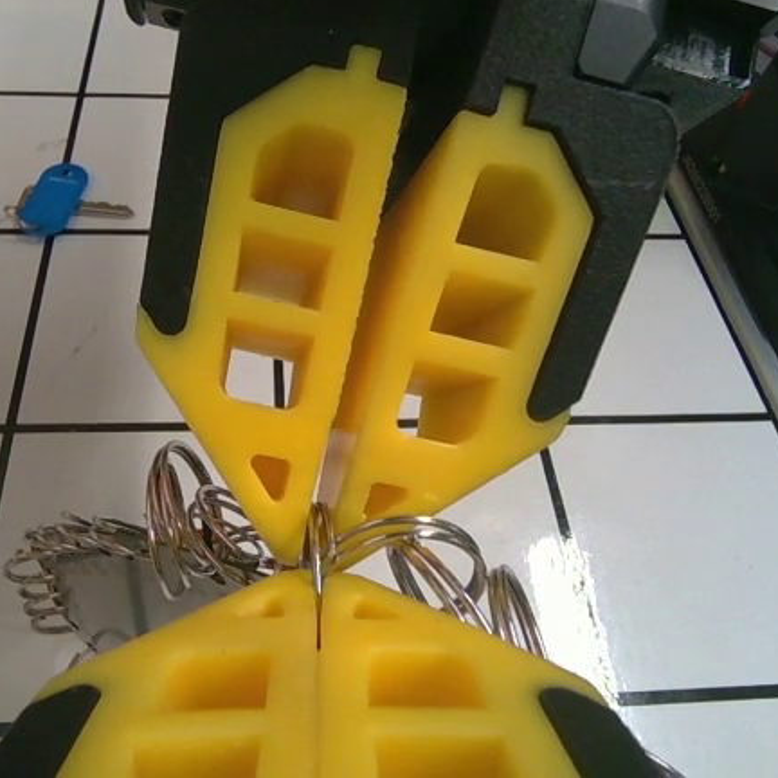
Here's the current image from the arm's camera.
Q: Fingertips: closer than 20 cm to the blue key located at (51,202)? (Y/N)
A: N
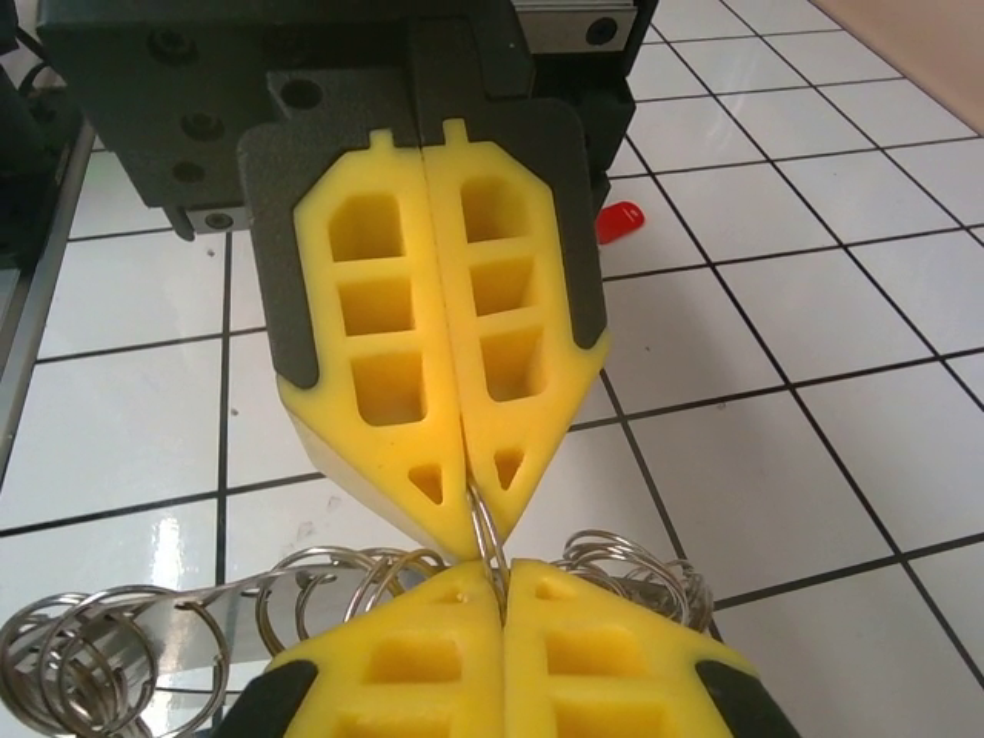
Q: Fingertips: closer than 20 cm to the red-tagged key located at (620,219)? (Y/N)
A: N
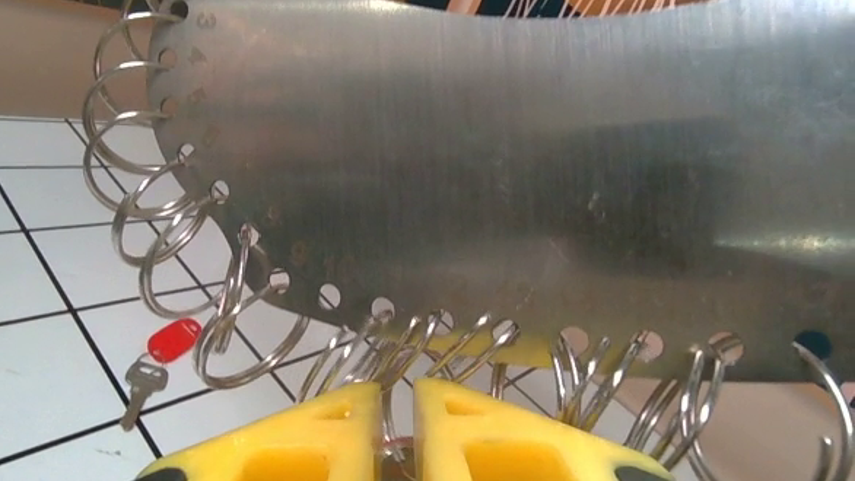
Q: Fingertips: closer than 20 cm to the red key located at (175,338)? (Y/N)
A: N
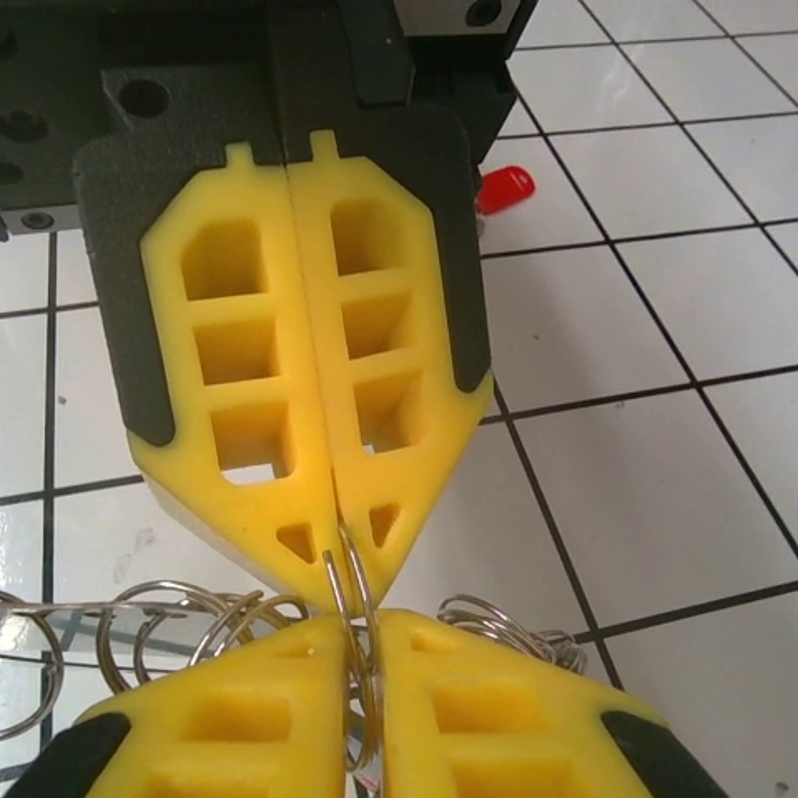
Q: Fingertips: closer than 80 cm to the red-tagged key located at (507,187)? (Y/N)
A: Y
